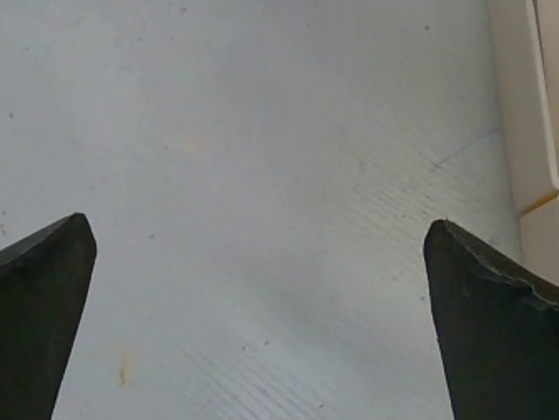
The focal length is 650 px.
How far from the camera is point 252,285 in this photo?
0.291m

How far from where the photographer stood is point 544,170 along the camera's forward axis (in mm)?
216

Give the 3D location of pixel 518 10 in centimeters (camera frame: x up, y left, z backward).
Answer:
(7.2, -8.6, -22.9)

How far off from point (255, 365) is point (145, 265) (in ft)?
0.219

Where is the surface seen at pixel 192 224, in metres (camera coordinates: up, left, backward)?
(-0.006, 0.040, -0.299)

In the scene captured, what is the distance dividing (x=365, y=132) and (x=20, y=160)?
6.54 inches

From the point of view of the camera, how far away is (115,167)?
30.8 centimetres

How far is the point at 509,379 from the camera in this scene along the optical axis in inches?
3.90

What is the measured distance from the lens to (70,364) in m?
0.299

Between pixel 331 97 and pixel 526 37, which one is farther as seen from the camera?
pixel 331 97

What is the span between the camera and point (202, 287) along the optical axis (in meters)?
0.294

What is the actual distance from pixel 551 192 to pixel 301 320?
0.394 feet

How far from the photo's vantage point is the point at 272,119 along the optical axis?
0.299 m

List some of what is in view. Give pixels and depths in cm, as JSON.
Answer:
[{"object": "beige tray", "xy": [511, 87], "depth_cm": 25.7}]

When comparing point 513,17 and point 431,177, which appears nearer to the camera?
point 513,17

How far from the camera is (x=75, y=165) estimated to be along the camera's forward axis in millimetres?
311

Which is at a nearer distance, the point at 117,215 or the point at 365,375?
the point at 365,375
